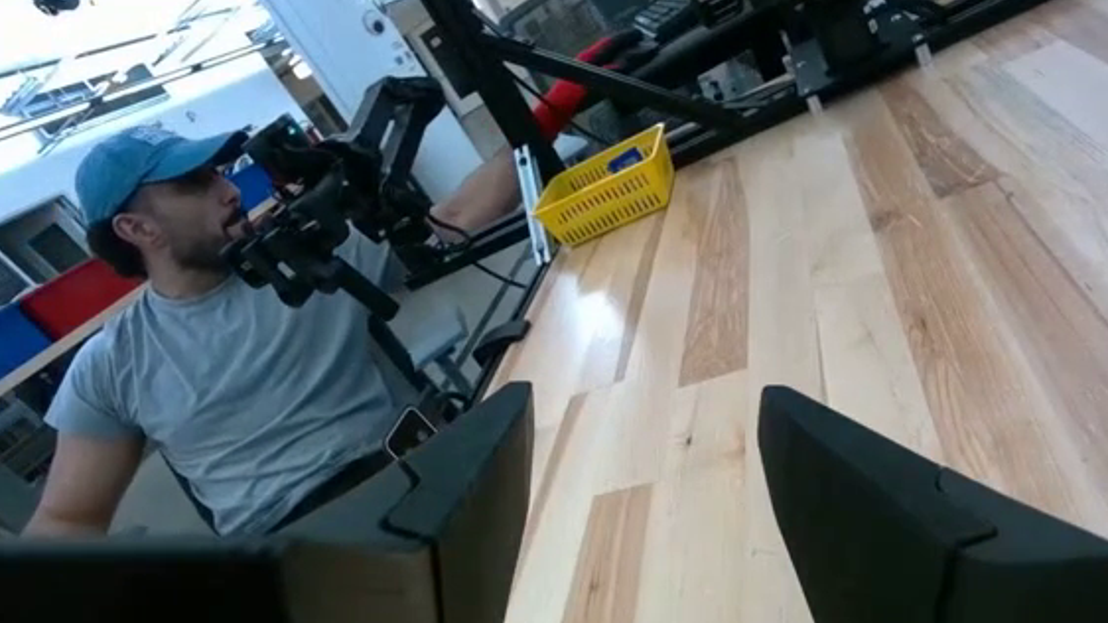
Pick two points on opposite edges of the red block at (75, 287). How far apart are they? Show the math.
Physical size ≈ 18.5 cm
Edges: (66, 272), (93, 315)
Size in the image = sqrt((93 - 66)^2 + (315 - 272)^2) = 51 px
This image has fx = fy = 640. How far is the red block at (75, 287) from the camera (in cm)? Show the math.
Depth = focal length * physical size / size in the image = 640 * 18.5 / 51 = 232.2 cm
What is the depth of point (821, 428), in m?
0.087
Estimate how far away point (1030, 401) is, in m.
0.262
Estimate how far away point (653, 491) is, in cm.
33.2
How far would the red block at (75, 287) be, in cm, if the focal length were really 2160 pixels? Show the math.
Depth = focal length * physical size / size in the image = 2160 * 18.5 / 51 = 783.5 cm
